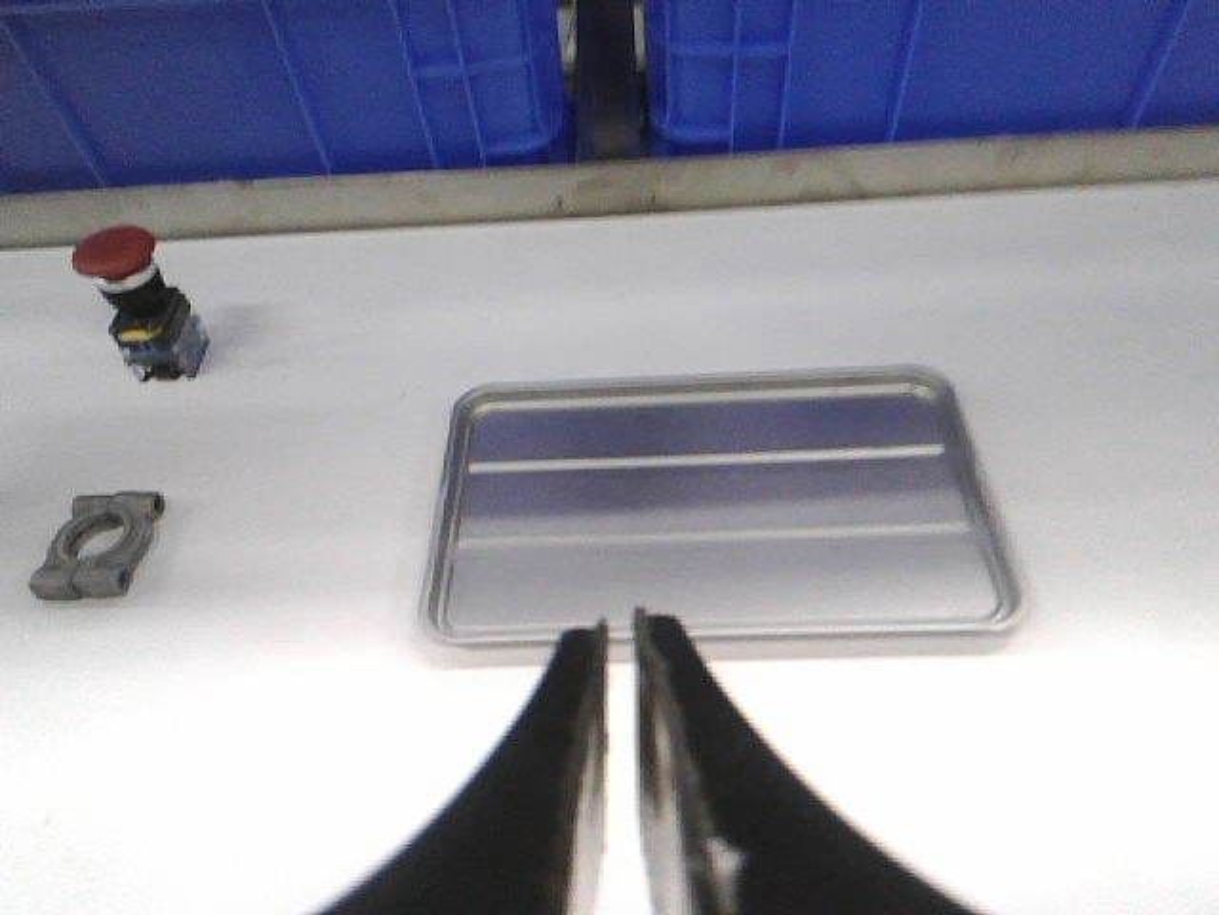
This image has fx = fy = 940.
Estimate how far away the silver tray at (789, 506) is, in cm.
40.4
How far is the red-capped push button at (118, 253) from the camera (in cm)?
44.5
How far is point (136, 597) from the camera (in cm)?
39.9
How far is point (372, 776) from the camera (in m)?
0.337
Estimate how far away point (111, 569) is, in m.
0.396
